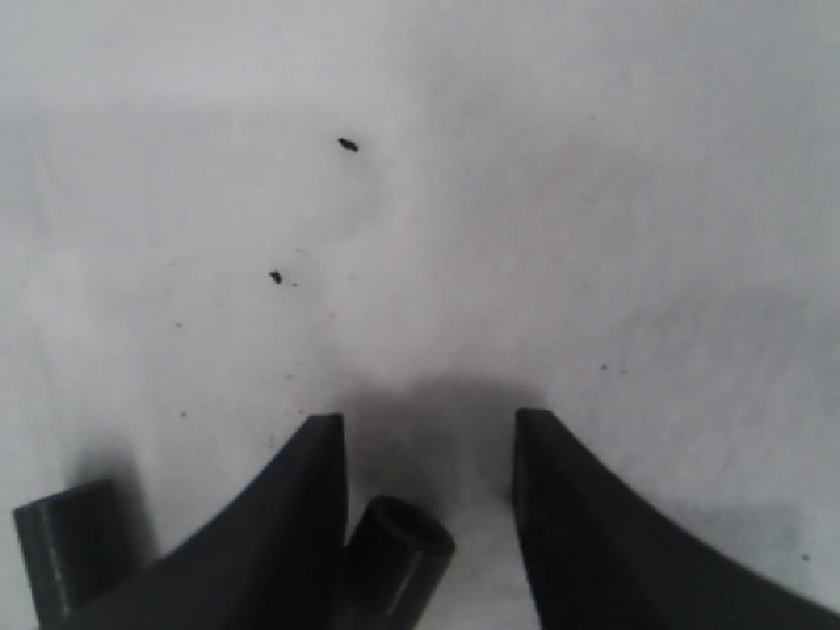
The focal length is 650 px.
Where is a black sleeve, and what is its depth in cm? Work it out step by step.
Location: (400, 550)
Endpoints: (345, 553), (431, 597)
Span in the image = √((431 − 345)² + (597 − 553)²) = 97 px
True span ≈ 1.6 cm
Depth = focal length × true span / span in the image = 650 × 1.6 / 97 = 10.7 cm
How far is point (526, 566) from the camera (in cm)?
11.2
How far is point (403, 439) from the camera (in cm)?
12.7
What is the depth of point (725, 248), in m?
0.122
